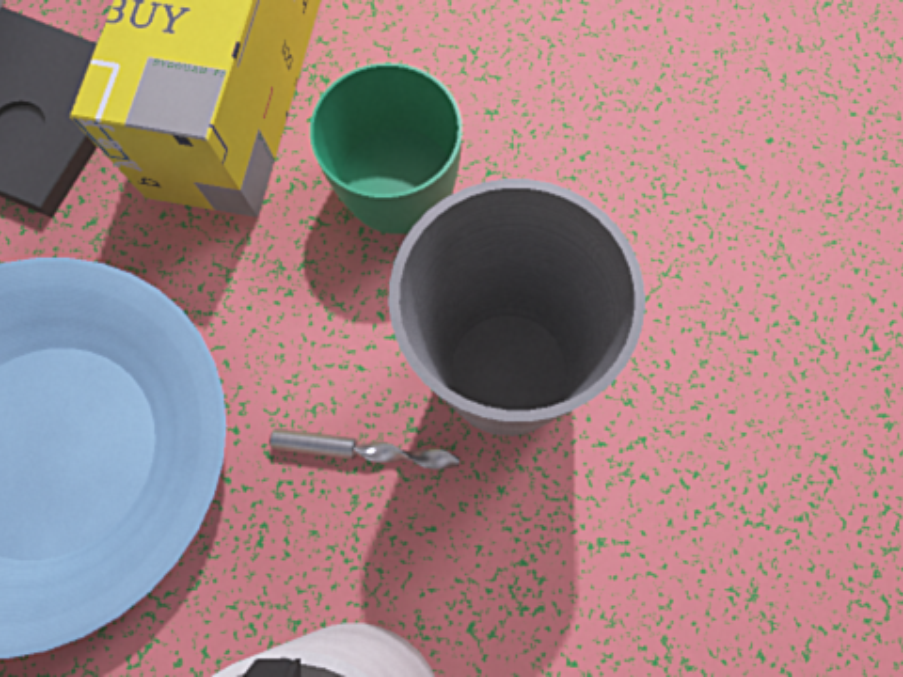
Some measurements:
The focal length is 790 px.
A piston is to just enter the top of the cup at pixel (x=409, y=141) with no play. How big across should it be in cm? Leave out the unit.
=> 5.5
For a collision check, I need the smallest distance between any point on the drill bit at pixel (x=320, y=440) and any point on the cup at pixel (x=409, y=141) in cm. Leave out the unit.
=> 8.6
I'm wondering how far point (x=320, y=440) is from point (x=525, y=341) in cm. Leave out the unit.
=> 8.9
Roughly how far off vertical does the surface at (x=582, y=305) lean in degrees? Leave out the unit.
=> 7
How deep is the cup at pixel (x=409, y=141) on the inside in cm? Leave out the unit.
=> 3.9
